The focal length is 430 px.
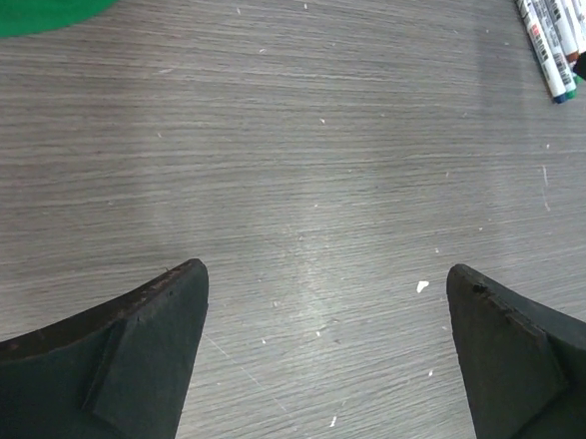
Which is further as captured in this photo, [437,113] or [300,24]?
[437,113]

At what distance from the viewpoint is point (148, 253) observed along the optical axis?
230 mm

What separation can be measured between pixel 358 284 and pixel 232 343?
0.283 feet

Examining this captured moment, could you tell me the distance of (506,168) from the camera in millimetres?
322

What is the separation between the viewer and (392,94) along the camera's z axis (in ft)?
0.936

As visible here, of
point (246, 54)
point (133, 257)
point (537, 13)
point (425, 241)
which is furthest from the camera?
point (537, 13)

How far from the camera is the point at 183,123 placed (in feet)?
0.777

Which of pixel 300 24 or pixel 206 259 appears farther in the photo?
pixel 300 24

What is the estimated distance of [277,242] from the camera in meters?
0.255

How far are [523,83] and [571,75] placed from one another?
46mm

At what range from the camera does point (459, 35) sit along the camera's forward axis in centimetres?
30.7

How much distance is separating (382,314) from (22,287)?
20.0cm

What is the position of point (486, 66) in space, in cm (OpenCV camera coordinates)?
(14.8, -11.7, 31.7)

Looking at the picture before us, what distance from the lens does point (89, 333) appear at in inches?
3.44

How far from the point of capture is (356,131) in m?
0.275

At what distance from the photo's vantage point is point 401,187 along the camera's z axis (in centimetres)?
28.7

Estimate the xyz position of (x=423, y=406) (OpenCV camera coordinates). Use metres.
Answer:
(0.091, 0.131, 0.292)

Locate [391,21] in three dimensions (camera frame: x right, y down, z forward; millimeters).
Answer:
(67, -134, 286)

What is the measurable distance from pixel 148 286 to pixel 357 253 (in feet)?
0.572

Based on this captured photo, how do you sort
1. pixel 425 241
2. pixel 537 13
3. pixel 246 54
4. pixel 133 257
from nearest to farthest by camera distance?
pixel 133 257, pixel 246 54, pixel 425 241, pixel 537 13

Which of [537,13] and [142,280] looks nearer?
[142,280]

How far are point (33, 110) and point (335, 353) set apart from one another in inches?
8.20
